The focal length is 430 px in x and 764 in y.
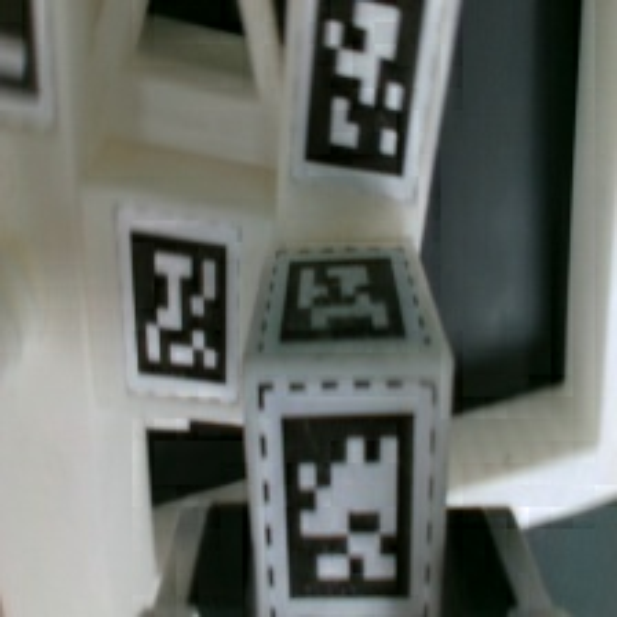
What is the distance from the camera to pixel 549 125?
0.19m

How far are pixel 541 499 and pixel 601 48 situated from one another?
113mm

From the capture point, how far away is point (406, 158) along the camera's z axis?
127mm

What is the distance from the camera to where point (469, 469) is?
0.21 meters

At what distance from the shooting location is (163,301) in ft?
0.45

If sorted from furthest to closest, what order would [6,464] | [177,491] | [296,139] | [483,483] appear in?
[177,491], [483,483], [6,464], [296,139]

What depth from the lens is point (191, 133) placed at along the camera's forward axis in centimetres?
13.9

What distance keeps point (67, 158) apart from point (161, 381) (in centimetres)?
4.7

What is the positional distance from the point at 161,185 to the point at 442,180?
4.75 inches

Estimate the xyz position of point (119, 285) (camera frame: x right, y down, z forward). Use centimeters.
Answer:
(-6.0, -0.3, 13.6)

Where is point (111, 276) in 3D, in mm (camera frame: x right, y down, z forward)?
(-63, -5, 136)

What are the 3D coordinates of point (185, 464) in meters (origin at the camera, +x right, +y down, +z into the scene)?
(-0.069, 0.049, 0.236)

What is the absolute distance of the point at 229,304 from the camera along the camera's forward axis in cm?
13.7

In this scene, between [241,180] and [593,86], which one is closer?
[241,180]

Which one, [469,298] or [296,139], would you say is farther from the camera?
[469,298]

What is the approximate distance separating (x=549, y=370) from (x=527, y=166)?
0.07 meters

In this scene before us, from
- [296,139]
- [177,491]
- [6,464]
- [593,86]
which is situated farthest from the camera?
[177,491]

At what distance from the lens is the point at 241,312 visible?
0.451 feet

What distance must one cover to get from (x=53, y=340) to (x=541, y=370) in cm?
21.5

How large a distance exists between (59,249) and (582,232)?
204 millimetres

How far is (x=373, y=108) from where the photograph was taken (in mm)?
123

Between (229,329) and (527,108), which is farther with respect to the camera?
(527,108)

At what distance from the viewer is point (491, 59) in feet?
0.59
